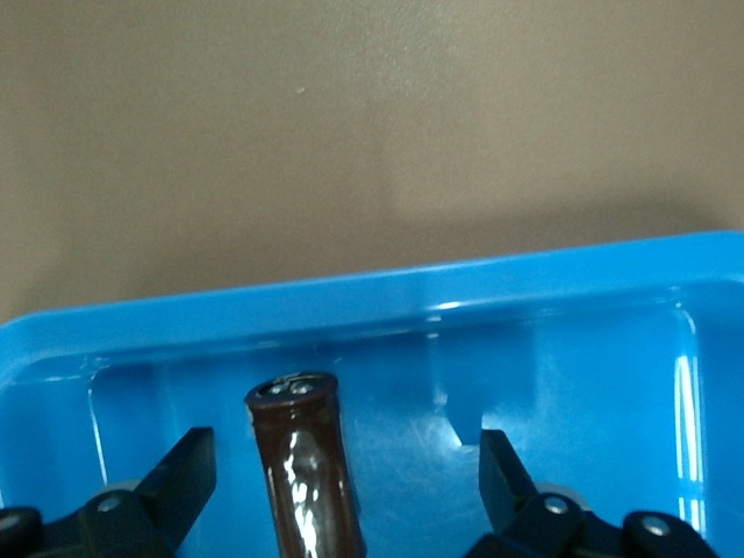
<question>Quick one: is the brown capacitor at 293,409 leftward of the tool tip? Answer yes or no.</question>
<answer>yes</answer>
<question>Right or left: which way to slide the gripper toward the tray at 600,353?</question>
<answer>right</answer>
